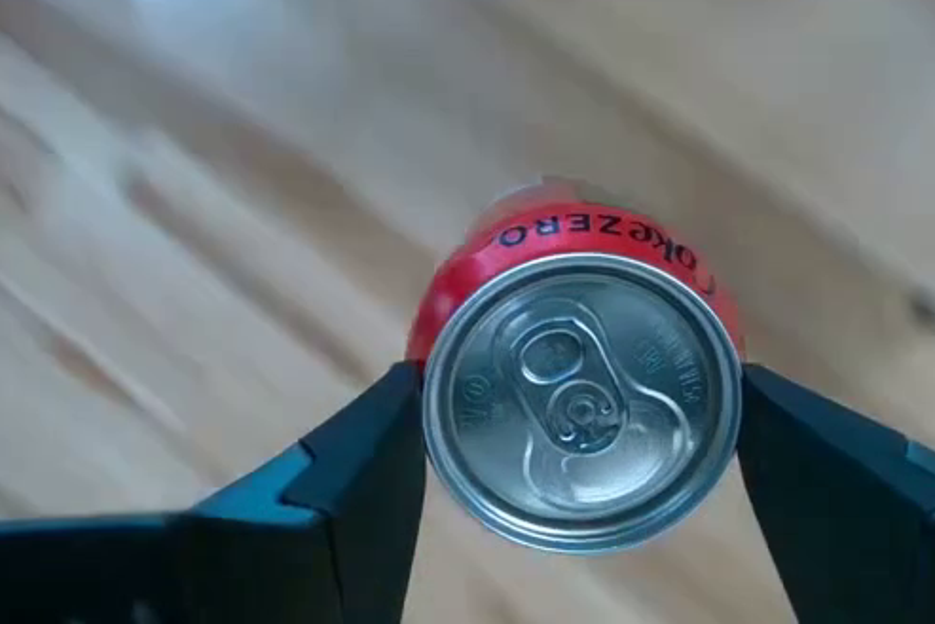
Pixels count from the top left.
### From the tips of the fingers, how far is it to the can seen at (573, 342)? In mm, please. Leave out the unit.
13

